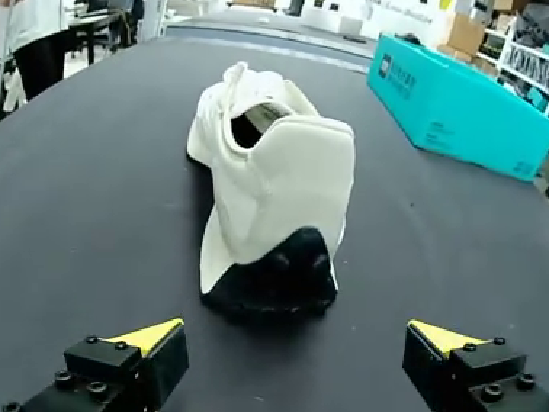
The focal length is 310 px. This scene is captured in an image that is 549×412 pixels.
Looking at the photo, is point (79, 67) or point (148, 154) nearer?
point (148, 154)

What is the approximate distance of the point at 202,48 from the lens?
73.8 centimetres

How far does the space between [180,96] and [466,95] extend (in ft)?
1.43

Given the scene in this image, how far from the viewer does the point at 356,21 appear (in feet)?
5.93

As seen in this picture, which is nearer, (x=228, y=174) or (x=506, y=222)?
(x=228, y=174)

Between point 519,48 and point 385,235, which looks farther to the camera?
point 519,48

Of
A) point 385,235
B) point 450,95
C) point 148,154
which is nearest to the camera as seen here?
point 385,235

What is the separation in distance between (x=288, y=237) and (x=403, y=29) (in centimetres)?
428.0

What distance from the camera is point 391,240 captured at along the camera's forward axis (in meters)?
0.26

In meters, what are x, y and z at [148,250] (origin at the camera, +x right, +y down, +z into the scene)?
(-0.092, 0.031, 0.207)

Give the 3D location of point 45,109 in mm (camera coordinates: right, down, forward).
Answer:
(-363, -153, 364)

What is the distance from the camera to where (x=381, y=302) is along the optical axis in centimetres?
20.3

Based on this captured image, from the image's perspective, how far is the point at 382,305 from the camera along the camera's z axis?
0.20 meters

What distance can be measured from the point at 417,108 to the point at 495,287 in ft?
1.04

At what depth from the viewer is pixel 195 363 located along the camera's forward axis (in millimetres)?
151

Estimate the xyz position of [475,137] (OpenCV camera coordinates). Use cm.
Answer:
(32.6, -11.7, 41.2)

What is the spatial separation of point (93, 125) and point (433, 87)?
481 millimetres

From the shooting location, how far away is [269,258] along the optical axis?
0.15 metres

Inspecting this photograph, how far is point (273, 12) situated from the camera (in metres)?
3.64

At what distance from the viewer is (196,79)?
0.51 m

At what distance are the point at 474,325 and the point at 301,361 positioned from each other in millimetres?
147

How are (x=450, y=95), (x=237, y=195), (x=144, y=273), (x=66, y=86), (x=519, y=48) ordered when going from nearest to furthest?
(x=237, y=195) < (x=144, y=273) < (x=450, y=95) < (x=66, y=86) < (x=519, y=48)

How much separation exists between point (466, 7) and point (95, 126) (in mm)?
5260
